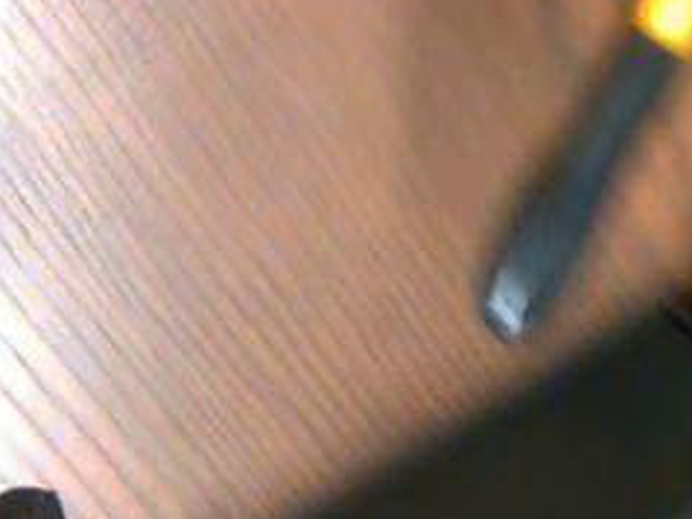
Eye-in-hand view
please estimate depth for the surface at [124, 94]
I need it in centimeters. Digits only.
20.9
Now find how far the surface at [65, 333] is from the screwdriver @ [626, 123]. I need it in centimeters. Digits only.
13.4
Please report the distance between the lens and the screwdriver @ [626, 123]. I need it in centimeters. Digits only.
21.0
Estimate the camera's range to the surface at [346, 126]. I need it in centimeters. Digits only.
21.4
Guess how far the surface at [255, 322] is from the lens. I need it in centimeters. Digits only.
22.9
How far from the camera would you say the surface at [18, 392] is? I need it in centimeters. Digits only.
23.1
